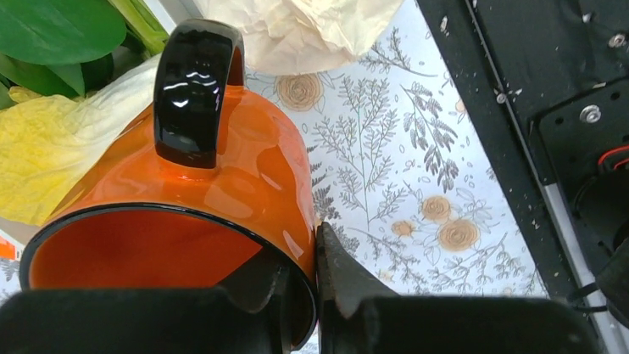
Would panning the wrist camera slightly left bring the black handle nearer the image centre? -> yes
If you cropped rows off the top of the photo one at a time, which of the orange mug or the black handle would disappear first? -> the black handle
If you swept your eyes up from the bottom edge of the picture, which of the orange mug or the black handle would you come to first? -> the orange mug
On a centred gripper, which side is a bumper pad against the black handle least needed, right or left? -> right
